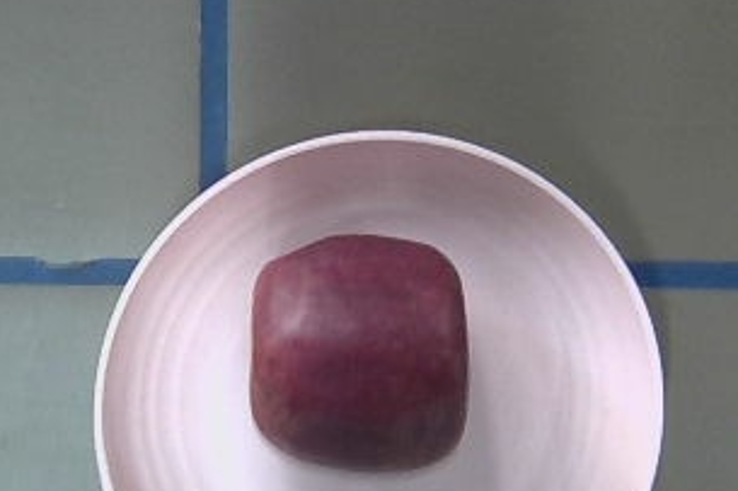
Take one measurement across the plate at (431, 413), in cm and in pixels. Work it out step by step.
Real span ≈ 19.7 cm
Edge pixels: (95, 413), (661, 413)
Span in the image = 661 - 95 = 566 px
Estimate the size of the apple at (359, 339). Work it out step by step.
Real span ≈ 7.3 cm
Edge pixels: (359, 235), (359, 470)
Span in the image = 470 - 235 = 235 px
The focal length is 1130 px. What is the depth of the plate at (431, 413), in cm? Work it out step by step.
Depth = focal length * real span / span in the image = 1130 * 19.7 / 566 = 39.3 cm
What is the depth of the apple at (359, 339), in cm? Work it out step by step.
Depth = focal length * real span / span in the image = 1130 * 7.3 / 235 = 35.1 cm
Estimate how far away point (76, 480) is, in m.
0.433
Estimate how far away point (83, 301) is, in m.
0.416
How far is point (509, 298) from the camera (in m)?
0.405
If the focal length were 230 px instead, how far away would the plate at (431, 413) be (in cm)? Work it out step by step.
Depth = focal length * real span / span in the image = 230 * 19.7 / 566 = 8.0 cm
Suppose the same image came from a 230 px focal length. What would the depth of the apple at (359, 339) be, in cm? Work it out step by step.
Depth = focal length * real span / span in the image = 230 * 7.3 / 235 = 7.1 cm
